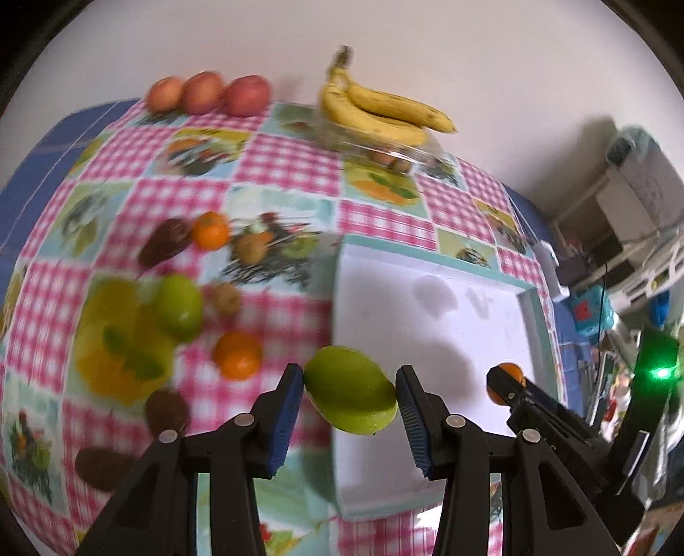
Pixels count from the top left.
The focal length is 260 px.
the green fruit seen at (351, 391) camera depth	0.109 m.
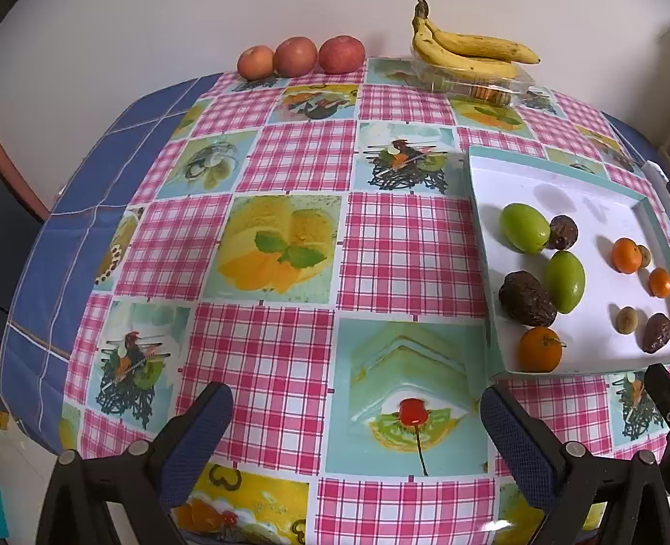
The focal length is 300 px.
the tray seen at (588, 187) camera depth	0.262 m.
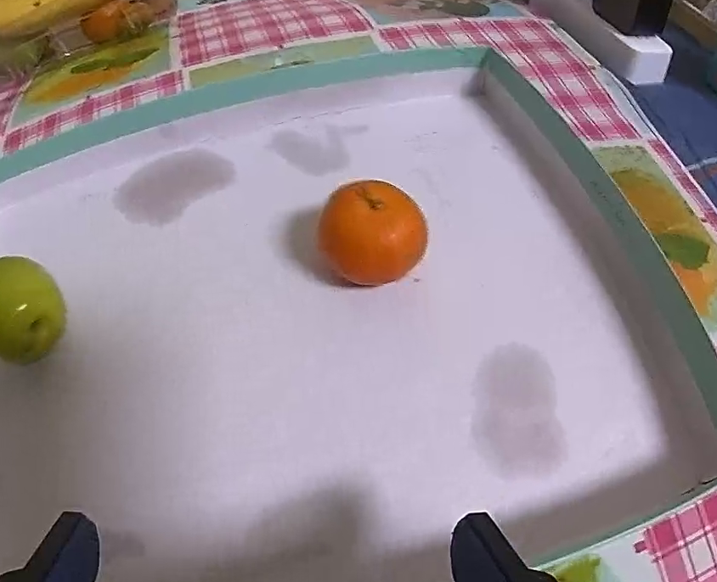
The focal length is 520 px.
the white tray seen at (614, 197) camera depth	0.195 m.
